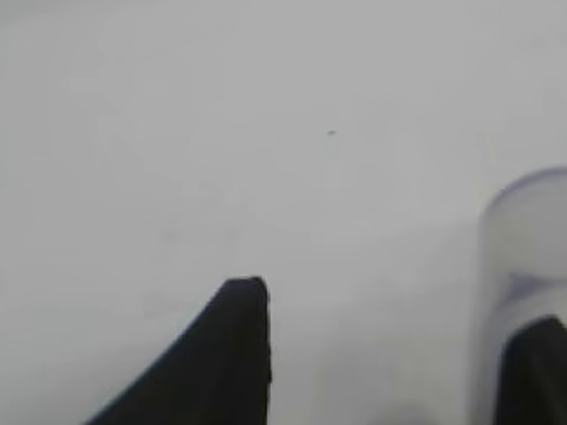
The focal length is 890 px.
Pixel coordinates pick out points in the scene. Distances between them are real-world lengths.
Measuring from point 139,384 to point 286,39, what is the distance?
16.6 centimetres

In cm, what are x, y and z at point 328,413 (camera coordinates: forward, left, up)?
(15.8, -0.8, -3.4)

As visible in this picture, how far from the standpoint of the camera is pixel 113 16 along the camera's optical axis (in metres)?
0.27

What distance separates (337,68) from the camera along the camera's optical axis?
0.768 ft

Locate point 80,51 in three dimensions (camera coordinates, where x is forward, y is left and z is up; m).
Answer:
(0.255, 0.056, 0.045)

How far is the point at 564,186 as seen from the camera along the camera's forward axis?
0.627 ft

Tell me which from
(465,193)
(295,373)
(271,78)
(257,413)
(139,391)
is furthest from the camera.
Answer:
(271,78)

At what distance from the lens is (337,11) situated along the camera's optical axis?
255 mm

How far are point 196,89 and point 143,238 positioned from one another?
0.05 m

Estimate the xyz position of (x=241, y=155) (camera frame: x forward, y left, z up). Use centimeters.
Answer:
(21.2, 1.0, 1.4)

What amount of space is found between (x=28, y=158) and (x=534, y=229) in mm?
120

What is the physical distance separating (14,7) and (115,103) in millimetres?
68

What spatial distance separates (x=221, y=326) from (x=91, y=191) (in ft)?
0.37

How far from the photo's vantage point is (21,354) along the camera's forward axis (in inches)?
6.98

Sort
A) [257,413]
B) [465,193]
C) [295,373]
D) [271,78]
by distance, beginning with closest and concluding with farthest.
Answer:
[257,413] < [295,373] < [465,193] < [271,78]

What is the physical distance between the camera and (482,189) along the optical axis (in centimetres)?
19.3

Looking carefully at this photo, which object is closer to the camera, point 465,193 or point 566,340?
point 566,340

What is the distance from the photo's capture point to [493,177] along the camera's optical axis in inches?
7.70

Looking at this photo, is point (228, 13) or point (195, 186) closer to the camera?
point (195, 186)

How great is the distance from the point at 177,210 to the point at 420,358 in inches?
2.61

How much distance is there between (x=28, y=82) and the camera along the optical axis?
0.25 meters

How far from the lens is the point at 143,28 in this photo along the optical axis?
260mm
